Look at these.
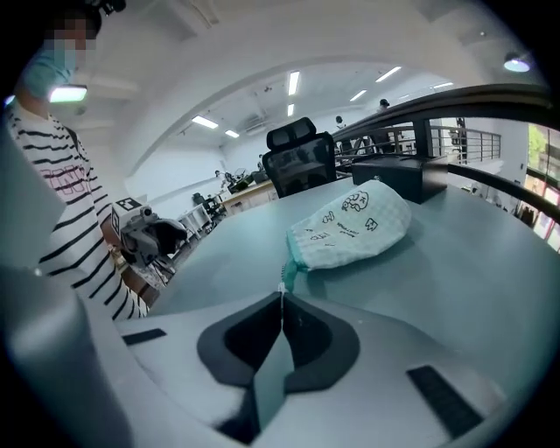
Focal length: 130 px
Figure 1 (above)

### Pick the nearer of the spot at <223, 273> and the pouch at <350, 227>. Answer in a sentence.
The pouch at <350, 227> is in front.

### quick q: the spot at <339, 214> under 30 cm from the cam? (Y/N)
Y.

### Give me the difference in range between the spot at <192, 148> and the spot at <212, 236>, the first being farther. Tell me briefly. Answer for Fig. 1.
About 366.4 cm further away.

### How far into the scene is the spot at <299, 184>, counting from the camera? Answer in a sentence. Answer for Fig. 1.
The camera is 94.5 cm from the spot at <299, 184>.

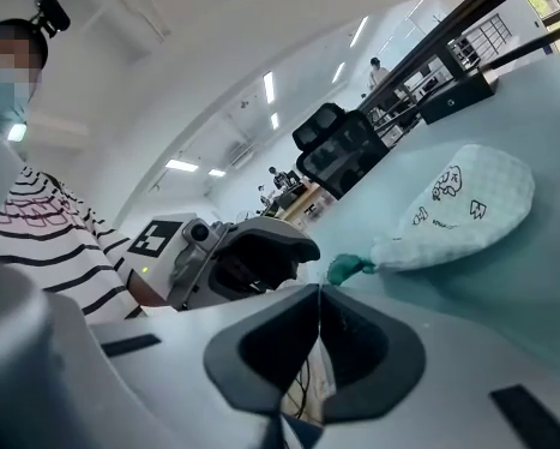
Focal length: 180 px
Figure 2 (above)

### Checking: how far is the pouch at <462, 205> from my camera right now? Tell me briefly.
11.6 cm, roughly.

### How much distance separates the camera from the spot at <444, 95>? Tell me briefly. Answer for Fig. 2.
Roughly 29.4 cm from the viewpoint.

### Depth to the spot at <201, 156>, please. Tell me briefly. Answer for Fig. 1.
Around 461.5 cm.

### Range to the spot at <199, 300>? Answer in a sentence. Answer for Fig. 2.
It's 16.3 cm away.

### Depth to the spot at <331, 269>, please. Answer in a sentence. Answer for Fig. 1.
The spot at <331, 269> sits about 17.0 cm away.

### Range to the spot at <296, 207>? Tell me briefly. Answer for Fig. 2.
Roughly 152.5 cm from the viewpoint.

